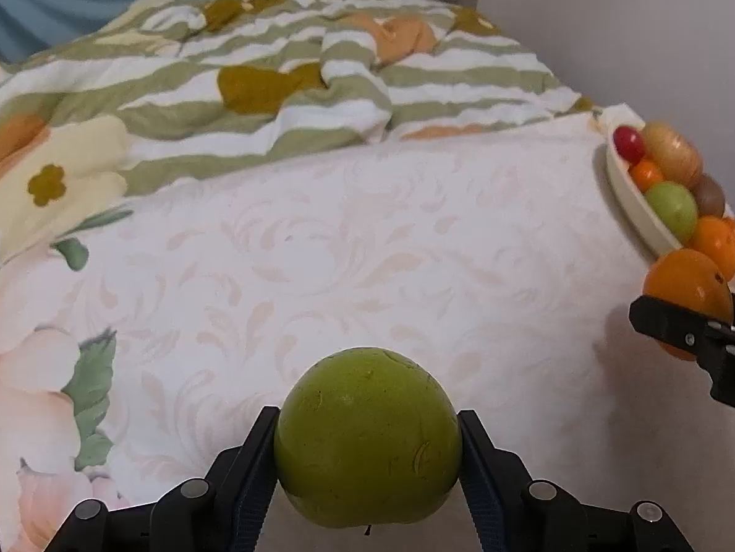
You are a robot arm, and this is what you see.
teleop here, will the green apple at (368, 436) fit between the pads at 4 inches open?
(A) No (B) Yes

B

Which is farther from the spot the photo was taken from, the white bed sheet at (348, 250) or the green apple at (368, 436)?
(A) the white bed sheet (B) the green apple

A

